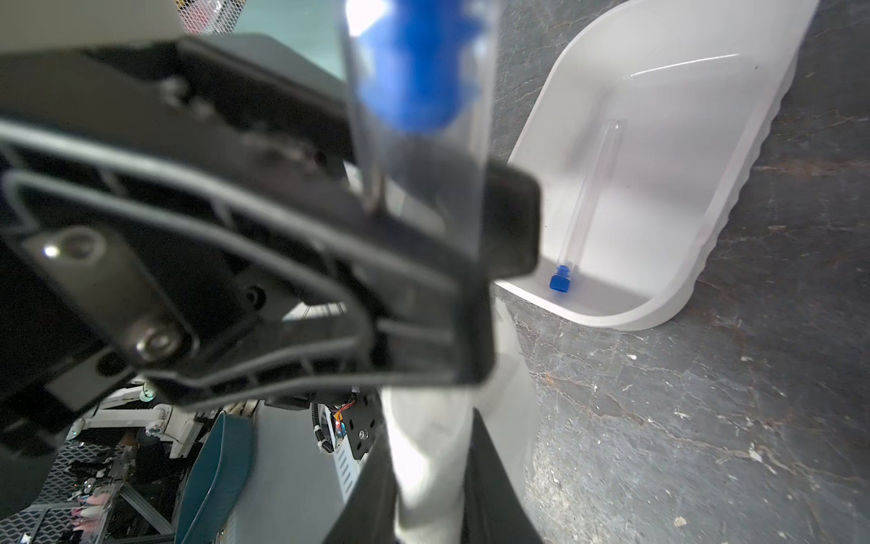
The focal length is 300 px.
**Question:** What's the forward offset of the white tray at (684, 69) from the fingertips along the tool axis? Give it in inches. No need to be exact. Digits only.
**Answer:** 10

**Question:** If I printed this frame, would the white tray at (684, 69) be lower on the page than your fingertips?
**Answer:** no

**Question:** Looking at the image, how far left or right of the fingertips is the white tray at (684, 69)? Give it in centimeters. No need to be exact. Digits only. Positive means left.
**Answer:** -22

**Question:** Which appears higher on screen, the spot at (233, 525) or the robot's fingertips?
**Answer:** the robot's fingertips

